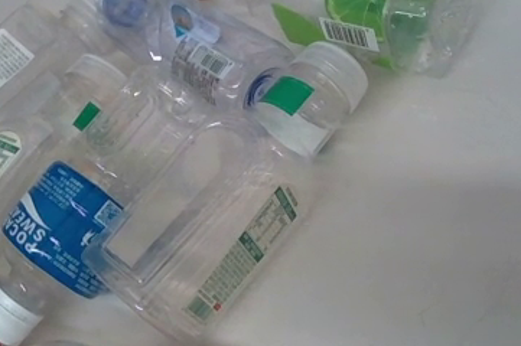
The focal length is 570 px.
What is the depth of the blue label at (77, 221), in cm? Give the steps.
Actual size ≈ 4.7 cm
Endpoints: (43, 270), (100, 189)
Apparent size = √((100 − 43)² + (270 − 189)²) = 99 px
Depth = focal length × actual size / apparent size = 570 × 4.7 / 99 = 27.1 cm
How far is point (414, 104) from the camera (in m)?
0.306
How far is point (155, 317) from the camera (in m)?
0.242
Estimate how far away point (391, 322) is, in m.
0.249
